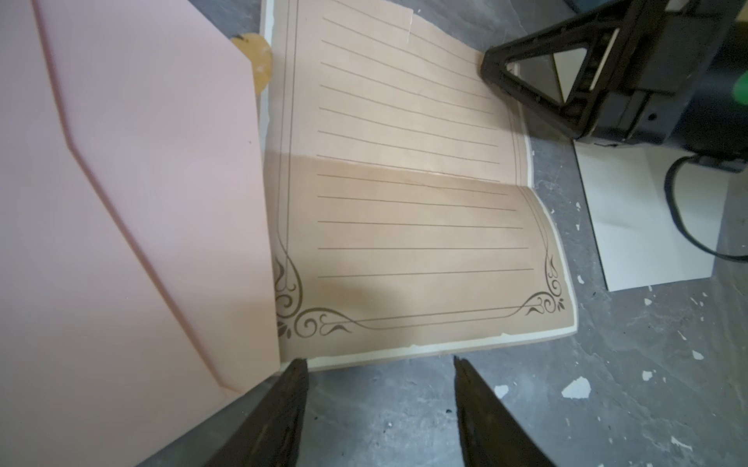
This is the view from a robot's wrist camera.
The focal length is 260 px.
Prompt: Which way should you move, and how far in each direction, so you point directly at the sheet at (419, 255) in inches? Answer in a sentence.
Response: For a straight-on approach to the sheet at (419, 255), shift the end effector 0.9 in to the right and 0.4 in up.

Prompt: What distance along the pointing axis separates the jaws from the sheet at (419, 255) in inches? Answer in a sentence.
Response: To be level with the sheet at (419, 255), the gripper must still advance 2.3 in.

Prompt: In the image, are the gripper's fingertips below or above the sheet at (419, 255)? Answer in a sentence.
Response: The gripper's fingertips appear below the sheet at (419, 255) in the image.

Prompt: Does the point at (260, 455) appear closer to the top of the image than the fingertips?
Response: No.

